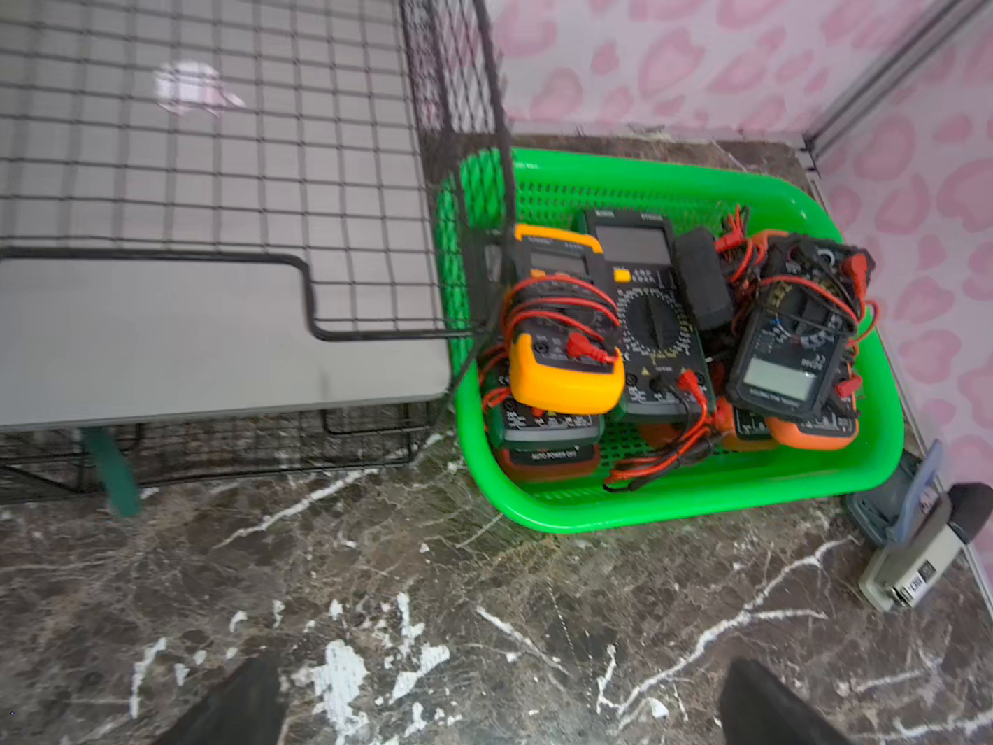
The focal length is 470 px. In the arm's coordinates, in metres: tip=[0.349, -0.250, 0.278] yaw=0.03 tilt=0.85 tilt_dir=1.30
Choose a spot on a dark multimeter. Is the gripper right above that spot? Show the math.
Dark multimeter: pixel (661, 342)
Going straight down, the gripper lands at: (381, 620)
Gap right in the image: about 0.181 m
Gap up in the image: about 0.181 m
Image right, in the arm's axes = (cos(yaw), sin(yaw)) = (cos(0.03), sin(0.03)) = (1.000, 0.030)
Image up, in the arm's axes = (-sin(yaw), cos(yaw)) = (-0.030, 1.000)
Move = gap right * image right + gap up * image up = 0.181 * (1.000, 0.030) + 0.181 * (-0.030, 1.000) = (0.176, 0.186) m
New position = tip + move = (0.349, -0.250) + (0.176, 0.186) = (0.525, -0.064) m
Distance to move = sqrt(0.176^2 + 0.186^2) = 0.256 m
Lined up (within 0.02 m)? 0.256 >= 0.02, so no
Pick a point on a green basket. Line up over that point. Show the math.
Green basket: pixel (563, 182)
Going straight down, the gripper lands at: (381, 620)
Gap right in the image: about 0.109 m
Gap up in the image: about 0.303 m
Image right, in the arm's axes = (cos(yaw), sin(yaw)) = (cos(0.03), sin(0.03)) = (1.000, 0.030)
Image up, in the arm's axes = (-sin(yaw), cos(yaw)) = (-0.030, 1.000)
Move = gap right * image right + gap up * image up = 0.109 * (1.000, 0.030) + 0.303 * (-0.030, 1.000) = (0.100, 0.306) m
New position = tip + move = (0.349, -0.250) + (0.100, 0.306) = (0.449, 0.056) m
Distance to move = sqrt(0.100^2 + 0.306^2) = 0.322 m
Already lined up (within 0.02 m)? 0.322 >= 0.02, so no
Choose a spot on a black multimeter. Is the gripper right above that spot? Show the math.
Black multimeter: pixel (791, 348)
Going straight down, the gripper lands at: (381, 620)
Gap right in the image: about 0.261 m
Gap up in the image: about 0.170 m
Image right, in the arm's axes = (cos(yaw), sin(yaw)) = (cos(0.03), sin(0.03)) = (1.000, 0.030)
Image up, in the arm's axes = (-sin(yaw), cos(yaw)) = (-0.030, 1.000)
Move = gap right * image right + gap up * image up = 0.261 * (1.000, 0.030) + 0.170 * (-0.030, 1.000) = (0.256, 0.178) m
New position = tip + move = (0.349, -0.250) + (0.256, 0.178) = (0.605, -0.072) m
Distance to move = sqrt(0.256^2 + 0.178^2) = 0.312 m
Lined up (within 0.02 m)? 0.312 >= 0.02, so no
